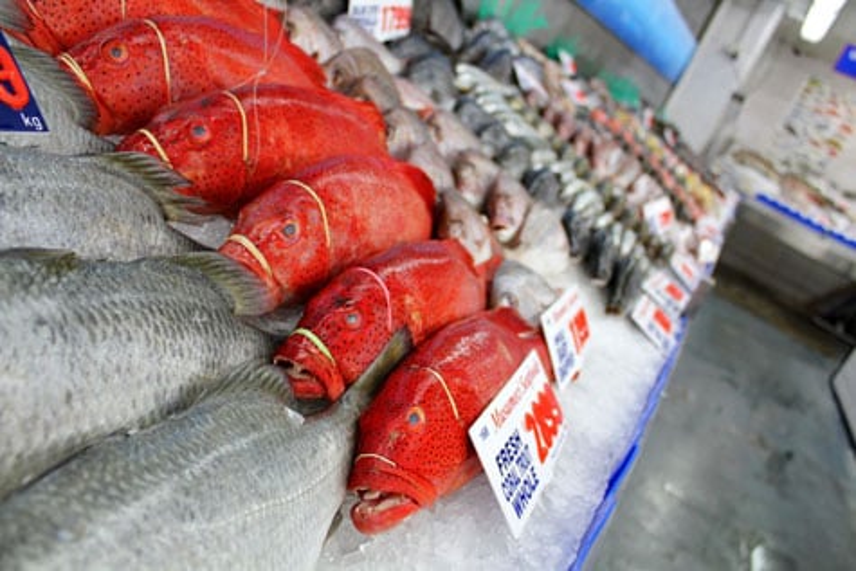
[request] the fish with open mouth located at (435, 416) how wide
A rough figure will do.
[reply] 12 centimeters
